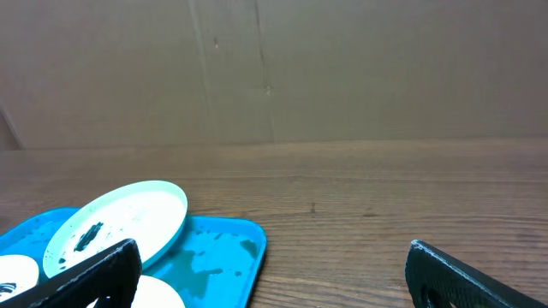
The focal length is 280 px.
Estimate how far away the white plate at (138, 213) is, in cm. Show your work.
Physical size ≈ 18.4 cm
Edges: (56, 232), (183, 222)
Size in the image = √((183 - 56)² + (232 - 222)²) = 127 px
Depth = focal length × physical size / size in the image = 280 × 18.4 / 127 = 40.6 cm
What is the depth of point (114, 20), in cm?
62.0
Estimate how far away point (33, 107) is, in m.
0.790
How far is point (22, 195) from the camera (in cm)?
57.6
